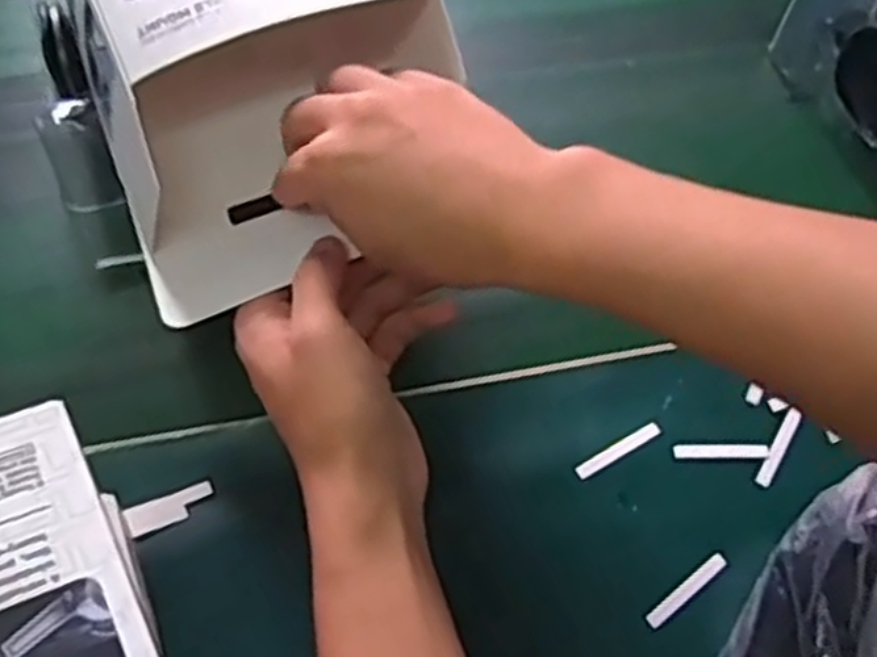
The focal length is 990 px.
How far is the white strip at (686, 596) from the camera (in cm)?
43.4
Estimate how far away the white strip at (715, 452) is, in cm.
46.8
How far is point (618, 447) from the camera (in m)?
0.462
